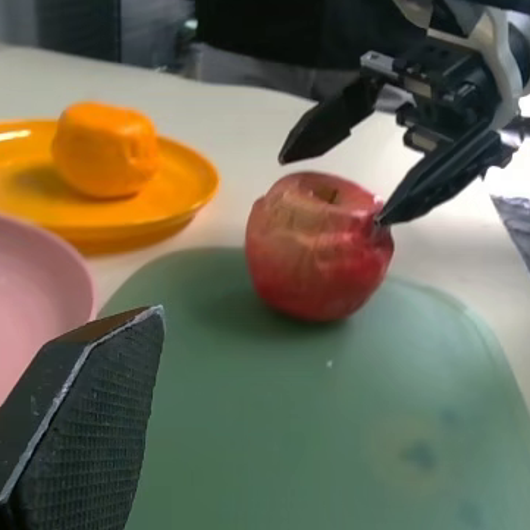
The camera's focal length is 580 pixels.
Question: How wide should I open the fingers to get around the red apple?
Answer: About 7.1 cm.

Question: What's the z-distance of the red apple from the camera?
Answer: About 27.0 cm.

